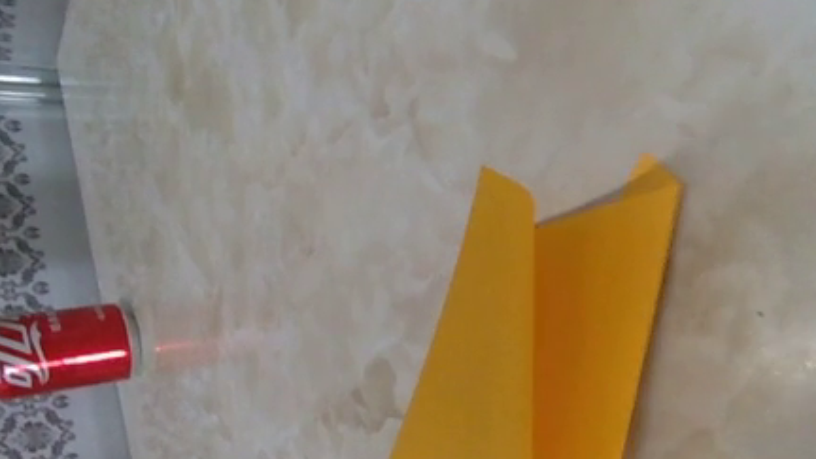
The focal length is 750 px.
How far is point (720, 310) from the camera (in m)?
0.165
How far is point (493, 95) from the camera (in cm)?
21.6
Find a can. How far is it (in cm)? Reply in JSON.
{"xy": [50, 348], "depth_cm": 56.2}
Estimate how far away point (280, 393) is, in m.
0.378
